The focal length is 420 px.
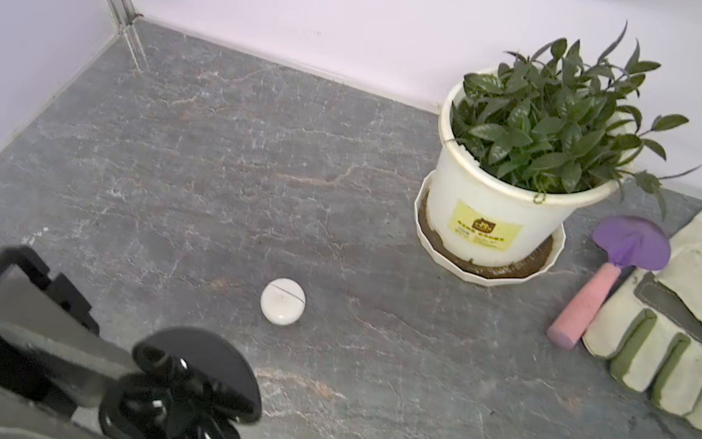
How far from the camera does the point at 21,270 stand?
6.18 inches

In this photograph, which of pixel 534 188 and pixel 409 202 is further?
pixel 409 202

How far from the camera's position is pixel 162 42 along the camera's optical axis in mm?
713

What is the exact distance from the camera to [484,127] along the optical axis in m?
0.38

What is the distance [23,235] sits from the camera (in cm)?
47.8

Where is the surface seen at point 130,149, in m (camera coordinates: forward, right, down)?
(0.574, -0.327, -0.097)

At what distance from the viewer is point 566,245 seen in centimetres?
55.1

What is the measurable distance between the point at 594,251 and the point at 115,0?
33.11 inches

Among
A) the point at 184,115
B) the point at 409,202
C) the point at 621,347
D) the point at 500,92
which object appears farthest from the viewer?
the point at 184,115

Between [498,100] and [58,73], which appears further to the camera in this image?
[58,73]

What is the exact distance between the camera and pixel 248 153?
58.9 cm

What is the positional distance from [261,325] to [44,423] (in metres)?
0.34

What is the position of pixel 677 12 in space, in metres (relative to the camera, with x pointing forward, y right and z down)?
(0.520, 0.320, -0.191)

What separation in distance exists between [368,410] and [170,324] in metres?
0.23

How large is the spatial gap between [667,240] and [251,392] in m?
0.57

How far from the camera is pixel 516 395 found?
0.44 metres

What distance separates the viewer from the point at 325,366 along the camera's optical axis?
0.43 m

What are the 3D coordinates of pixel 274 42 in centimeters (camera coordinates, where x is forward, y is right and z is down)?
(70.2, -13.3, -26.9)

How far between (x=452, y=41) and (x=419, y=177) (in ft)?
0.57

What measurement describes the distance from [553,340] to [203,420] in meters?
0.44

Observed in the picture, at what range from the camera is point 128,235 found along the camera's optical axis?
0.49 m

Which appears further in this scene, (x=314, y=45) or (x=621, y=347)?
(x=314, y=45)

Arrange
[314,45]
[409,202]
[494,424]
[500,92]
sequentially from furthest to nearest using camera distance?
[314,45]
[409,202]
[494,424]
[500,92]
